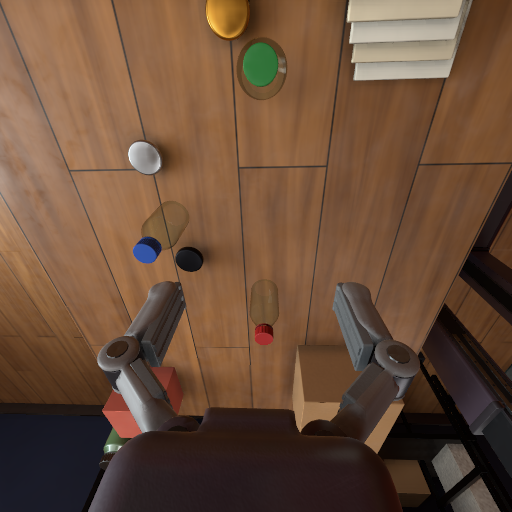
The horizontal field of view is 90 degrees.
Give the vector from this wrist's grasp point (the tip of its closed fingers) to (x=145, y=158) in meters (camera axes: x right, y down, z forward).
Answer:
(-0.169, -0.166, 0.265)

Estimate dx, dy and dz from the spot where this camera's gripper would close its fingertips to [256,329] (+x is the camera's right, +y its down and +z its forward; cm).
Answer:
(0.0, 10.8, 31.3)

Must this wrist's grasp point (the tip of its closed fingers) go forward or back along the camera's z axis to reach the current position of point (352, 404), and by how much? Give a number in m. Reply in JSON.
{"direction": "back", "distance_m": 0.049}

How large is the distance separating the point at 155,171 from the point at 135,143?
4.5cm

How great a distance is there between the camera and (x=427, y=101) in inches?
13.65

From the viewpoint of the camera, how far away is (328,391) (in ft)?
1.74

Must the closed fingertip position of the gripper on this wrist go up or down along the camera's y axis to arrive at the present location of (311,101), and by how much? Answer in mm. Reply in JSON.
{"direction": "up", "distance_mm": 233}

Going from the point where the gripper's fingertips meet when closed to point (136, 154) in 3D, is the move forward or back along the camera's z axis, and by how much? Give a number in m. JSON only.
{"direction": "forward", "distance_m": 0.262}

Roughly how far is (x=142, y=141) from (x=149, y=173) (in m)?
0.05

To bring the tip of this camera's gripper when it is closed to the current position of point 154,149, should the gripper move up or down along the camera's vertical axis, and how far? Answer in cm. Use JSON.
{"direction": "up", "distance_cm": 17.6}

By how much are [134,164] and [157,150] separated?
45 millimetres

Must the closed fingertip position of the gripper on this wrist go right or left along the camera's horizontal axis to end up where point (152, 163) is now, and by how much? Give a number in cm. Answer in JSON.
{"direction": "left", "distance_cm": 16.0}

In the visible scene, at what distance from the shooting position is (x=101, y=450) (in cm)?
213.1

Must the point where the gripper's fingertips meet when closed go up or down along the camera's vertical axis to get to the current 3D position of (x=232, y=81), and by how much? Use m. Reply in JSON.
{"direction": "up", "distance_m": 0.254}

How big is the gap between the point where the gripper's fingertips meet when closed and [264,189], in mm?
328

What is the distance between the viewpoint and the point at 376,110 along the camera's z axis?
0.35 meters

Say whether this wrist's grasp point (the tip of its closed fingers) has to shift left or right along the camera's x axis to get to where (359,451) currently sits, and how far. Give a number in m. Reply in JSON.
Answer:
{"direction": "right", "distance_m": 0.019}

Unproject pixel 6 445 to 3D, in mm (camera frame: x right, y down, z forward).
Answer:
(-2154, 1636, 2180)

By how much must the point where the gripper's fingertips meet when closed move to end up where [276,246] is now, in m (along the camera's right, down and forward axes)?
(0.038, -0.036, 0.360)

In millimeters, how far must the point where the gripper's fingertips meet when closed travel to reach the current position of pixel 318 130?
335
